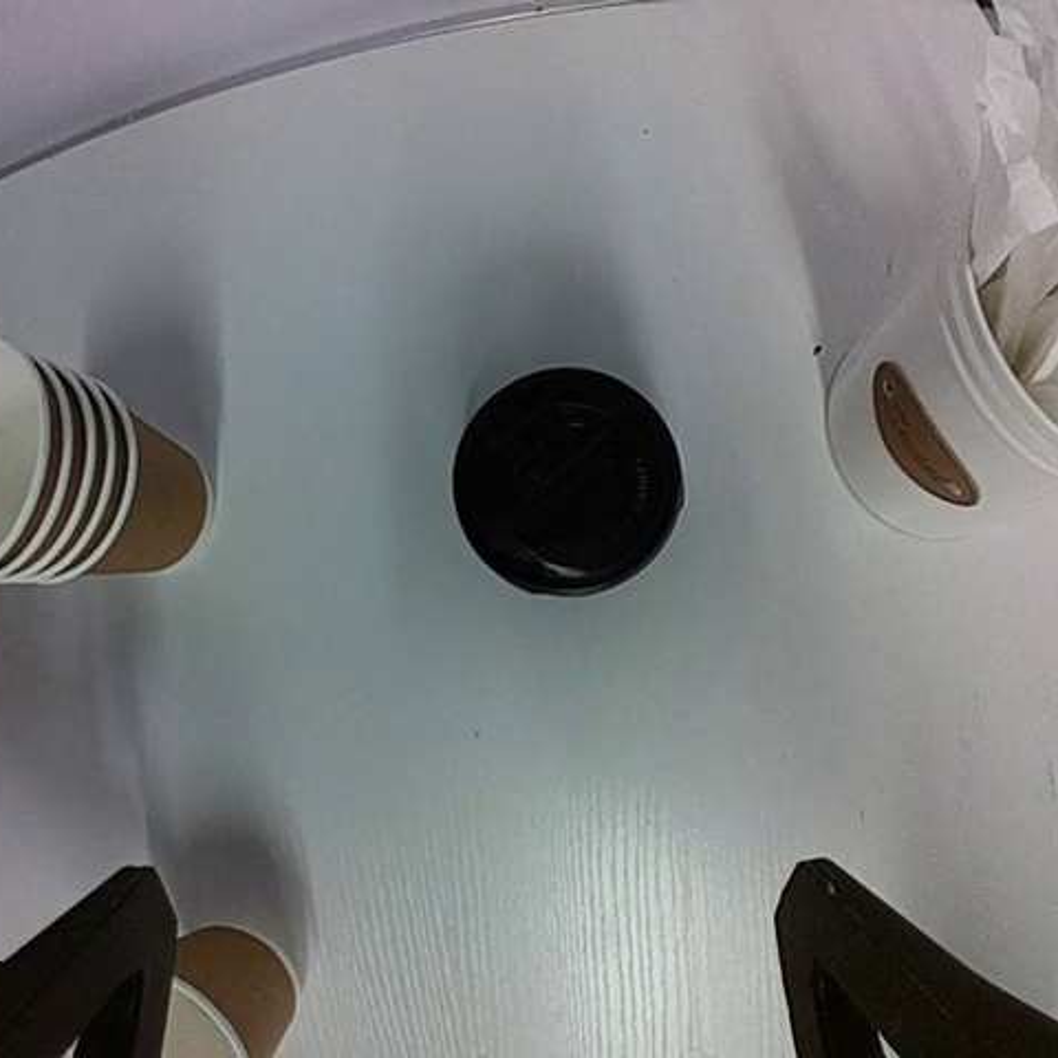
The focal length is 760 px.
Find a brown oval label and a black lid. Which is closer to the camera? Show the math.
Brown oval label: pixel (920, 450), depth ≈ 22.8 cm
Black lid: pixel (567, 474), depth ≈ 28.6 cm
Compare the depths: 22.8 < 28.6
Answer: brown oval label
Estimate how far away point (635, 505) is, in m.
0.281
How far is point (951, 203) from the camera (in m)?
0.318
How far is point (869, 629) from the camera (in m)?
0.301
